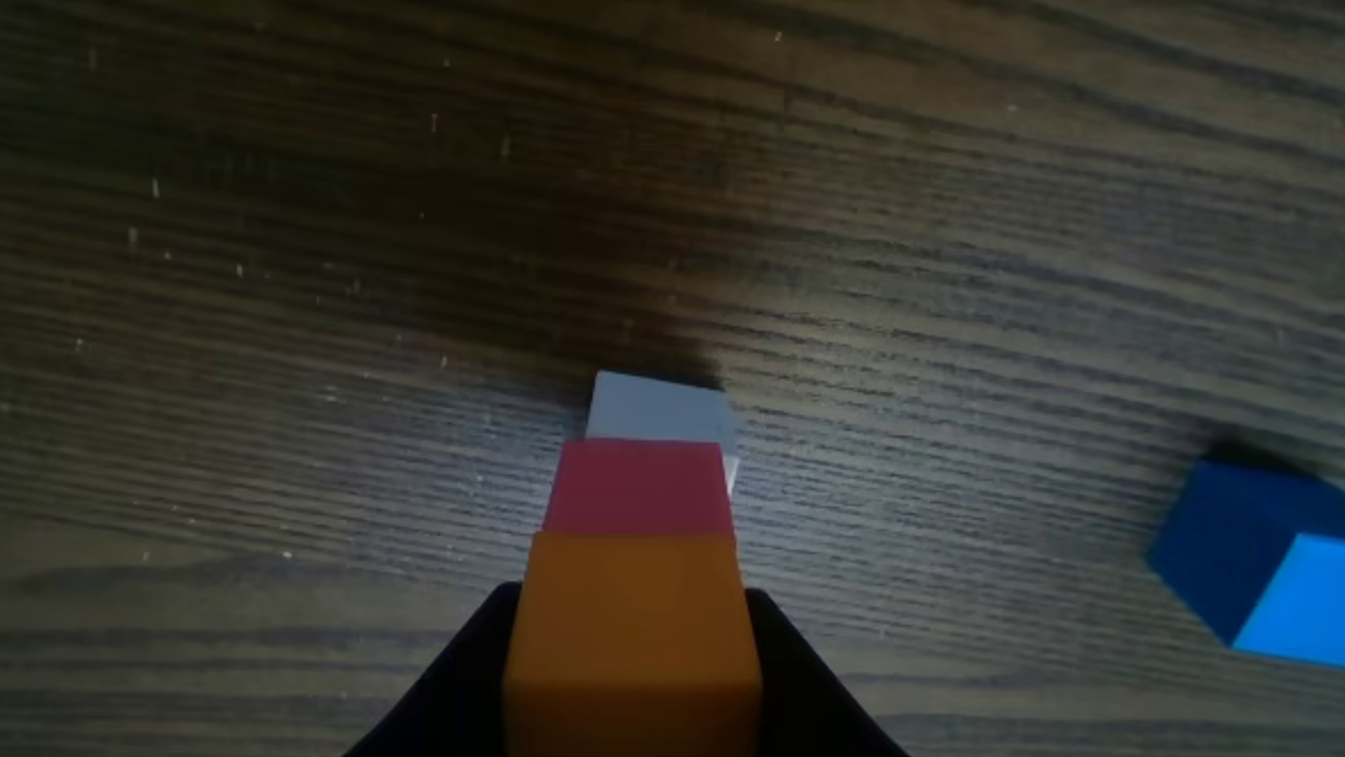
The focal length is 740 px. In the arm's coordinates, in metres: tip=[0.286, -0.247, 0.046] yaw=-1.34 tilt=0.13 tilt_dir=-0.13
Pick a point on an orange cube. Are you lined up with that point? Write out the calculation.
Orange cube: at (628, 662)
Where the gripper would land: (628, 443)
Offset right in the image ≈ 0.001 m
Offset up in the image ≈ 0.013 m, after correcting for the viewing angle (in raw pixels, the point is below the landing spot)
Image right, in the arm's axes = (cos(yaw), sin(yaw)) = (cos(-1.34), sin(-1.34)) = (0.229, -0.973)
Image up, in the arm's axes = (-sin(yaw), cos(yaw)) = (0.973, 0.229)
Move = offset right * image right + offset up * image up = 0.001 * (0.229, -0.973) + 0.013 * (0.973, 0.229) = (0.013, 0.002) m
New position = tip + move = (0.286, -0.247) + (0.013, 0.002) = (0.299, -0.245) m
Distance to move = sqrt(0.013^2 + 0.002^2) = 0.013 m
Lined up (within 0.02 m)? 0.013 < 0.02, so yes
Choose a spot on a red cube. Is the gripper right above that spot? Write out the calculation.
Red cube: at (639, 486)
Where the gripper would land: (628, 443)
Offset right in the image ≈ 0.002 m
Offset up in the image ≈ 0.014 m, after correcting for the viewing angle (in raw pixels, the point is below the landing spot)
Image right, in the arm's axes = (cos(yaw), sin(yaw)) = (cos(-1.34), sin(-1.34)) = (0.229, -0.973)
Image up, in the arm's axes = (-sin(yaw), cos(yaw)) = (0.973, 0.229)
Move = offset right * image right + offset up * image up = 0.002 * (0.229, -0.973) + 0.014 * (0.973, 0.229) = (0.014, 0.001) m
New position = tip + move = (0.286, -0.247) + (0.014, 0.001) = (0.300, -0.246) m
Distance to move = sqrt(0.014^2 + 0.001^2) = 0.014 m
Lined up (within 0.02 m)? 0.014 < 0.02, so yes
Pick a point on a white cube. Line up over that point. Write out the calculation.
White cube: at (655, 407)
Where the gripper would land: (628, 443)
Offset right in the image ≈ 0.006 m
Offset up in the image ≈ 0.012 m
Image right, in the arm's axes = (cos(yaw), sin(yaw)) = (cos(-1.34), sin(-1.34)) = (0.229, -0.973)
Image up, in the arm's axes = (-sin(yaw), cos(yaw)) = (0.973, 0.229)
Move = offset right * image right + offset up * image up = 0.006 * (0.229, -0.973) + 0.012 * (0.973, 0.229) = (0.013, -0.003) m
New position = tip + move = (0.286, -0.247) + (0.013, -0.003) = (0.299, -0.250) m
Distance to move = sqrt(0.013^2 + (-0.003)^2) = 0.013 m
Lined up already (within 0.02 m)? 0.013 < 0.02, so yes
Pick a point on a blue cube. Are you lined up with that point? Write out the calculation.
Blue cube: at (1259, 555)
Where the gripper would land: (628, 443)
Offset right in the image ≈ 0.112 m
Offset up in the image ≈ -0.010 m
Image right, in the arm's axes = (cos(yaw), sin(yaw)) = (cos(-1.34), sin(-1.34)) = (0.229, -0.973)
Image up, in the arm's axes = (-sin(yaw), cos(yaw)) = (0.973, 0.229)
Move = offset right * image right + offset up * image up = 0.112 * (0.229, -0.973) + (-0.010) * (0.973, 0.229) = (0.016, -0.111) m
New position = tip + move = (0.286, -0.247) + (0.016, -0.111) = (0.302, -0.358) m
Distance to move = sqrt(0.016^2 + (-0.111)^2) = 0.112 m
Lined up (within 0.02 m)? 0.112 >= 0.02, so no
